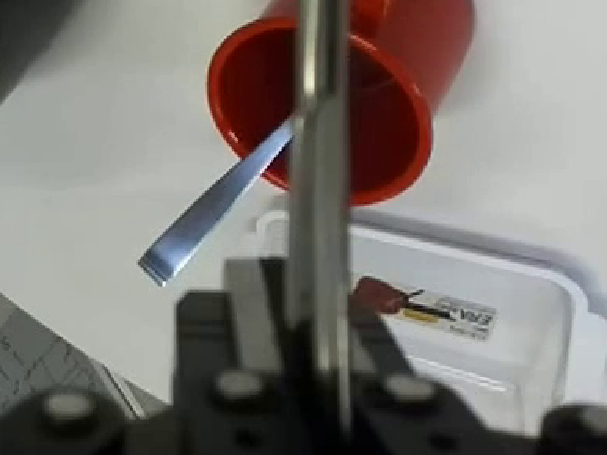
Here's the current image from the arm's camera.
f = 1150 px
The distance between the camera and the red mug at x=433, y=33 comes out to 45.5 centimeters.
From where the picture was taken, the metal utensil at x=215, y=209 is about 48.4 centimeters away.
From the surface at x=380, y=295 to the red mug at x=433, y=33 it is 14.9 centimeters.
